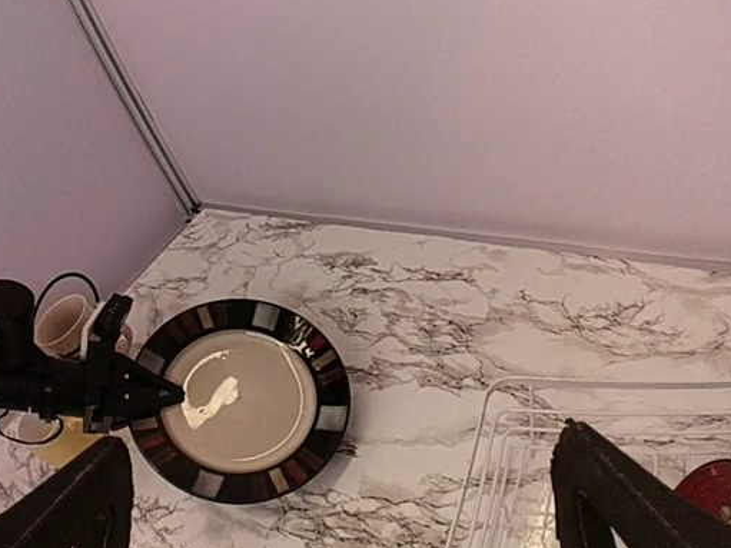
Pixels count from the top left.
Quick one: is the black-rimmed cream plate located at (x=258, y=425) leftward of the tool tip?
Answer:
Yes.
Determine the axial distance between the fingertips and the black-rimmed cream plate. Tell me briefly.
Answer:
26.0cm more.
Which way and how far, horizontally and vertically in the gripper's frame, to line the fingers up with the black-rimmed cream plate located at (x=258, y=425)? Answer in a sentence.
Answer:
It's 7.5cm left and 29.7cm down in the gripper's frame.
